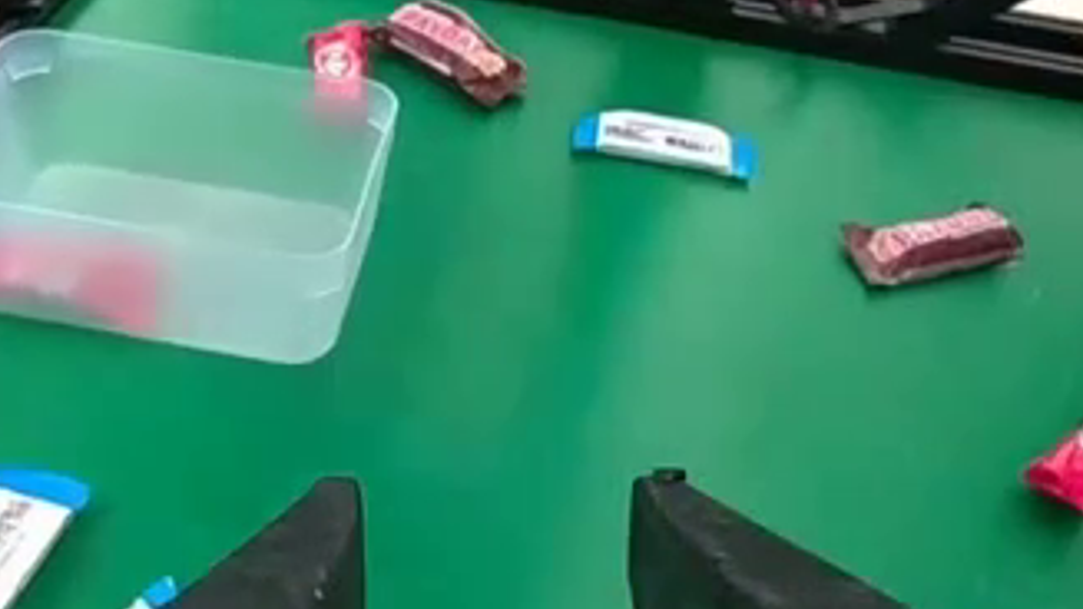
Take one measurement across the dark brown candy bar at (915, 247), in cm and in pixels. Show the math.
Real span ≈ 8.4 cm
Endpoints: (848, 257), (1019, 234)
Span in the image = √((1019 - 848)² + (257 - 234)²) = 173 px
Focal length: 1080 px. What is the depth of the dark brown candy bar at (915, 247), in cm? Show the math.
Depth = focal length × real span / span in the image = 1080 × 8.4 / 173 = 52.4 cm
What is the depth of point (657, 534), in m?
0.096
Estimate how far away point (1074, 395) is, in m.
0.452
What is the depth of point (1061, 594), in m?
0.379
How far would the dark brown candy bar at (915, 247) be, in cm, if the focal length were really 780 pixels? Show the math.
Depth = focal length × real span / span in the image = 780 × 8.4 / 173 = 37.9 cm
